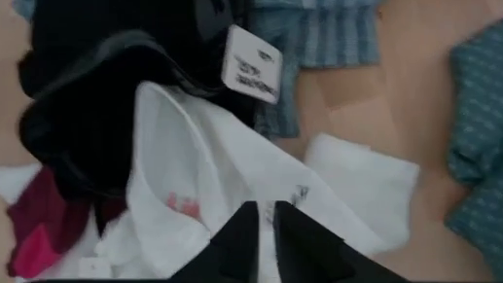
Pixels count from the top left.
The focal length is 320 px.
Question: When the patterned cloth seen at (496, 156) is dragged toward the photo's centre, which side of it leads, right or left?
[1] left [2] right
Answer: 1

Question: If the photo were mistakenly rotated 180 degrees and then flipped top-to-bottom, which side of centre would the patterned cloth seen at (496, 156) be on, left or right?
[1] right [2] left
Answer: 2

